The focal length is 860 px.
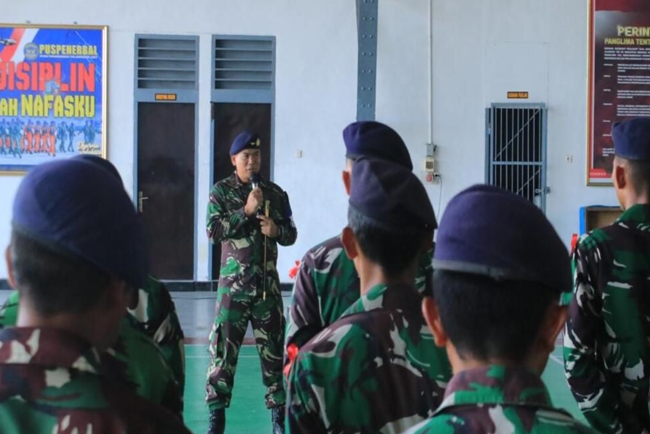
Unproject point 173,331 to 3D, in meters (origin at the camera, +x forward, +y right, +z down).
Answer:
(2.72, -0.47, 0.36)

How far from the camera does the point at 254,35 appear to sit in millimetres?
11073

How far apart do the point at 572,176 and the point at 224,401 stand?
7576mm

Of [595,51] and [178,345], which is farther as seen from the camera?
[595,51]

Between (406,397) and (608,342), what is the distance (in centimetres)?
121

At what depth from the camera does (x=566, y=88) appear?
1129 centimetres

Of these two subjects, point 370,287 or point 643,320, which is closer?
point 370,287

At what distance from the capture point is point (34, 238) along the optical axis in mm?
1236

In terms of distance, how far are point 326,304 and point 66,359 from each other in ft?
6.06

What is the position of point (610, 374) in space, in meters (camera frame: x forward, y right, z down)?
(2.79, 0.93, 0.51)

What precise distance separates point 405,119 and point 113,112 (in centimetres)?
378

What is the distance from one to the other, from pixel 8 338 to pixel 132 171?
33.5ft

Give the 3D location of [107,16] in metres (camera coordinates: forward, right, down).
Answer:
(11.03, -2.77, -2.56)

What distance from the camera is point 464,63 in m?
11.3

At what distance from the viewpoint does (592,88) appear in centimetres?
1131

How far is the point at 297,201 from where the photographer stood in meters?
11.3

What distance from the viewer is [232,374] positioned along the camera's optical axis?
202 inches

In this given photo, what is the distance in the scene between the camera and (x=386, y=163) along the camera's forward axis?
2182mm

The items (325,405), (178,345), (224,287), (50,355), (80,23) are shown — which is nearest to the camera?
(50,355)

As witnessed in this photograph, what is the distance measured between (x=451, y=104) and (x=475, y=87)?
39 cm

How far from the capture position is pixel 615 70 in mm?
11328

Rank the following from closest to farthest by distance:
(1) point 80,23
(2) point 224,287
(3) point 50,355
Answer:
(3) point 50,355, (2) point 224,287, (1) point 80,23

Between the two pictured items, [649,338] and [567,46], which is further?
[567,46]
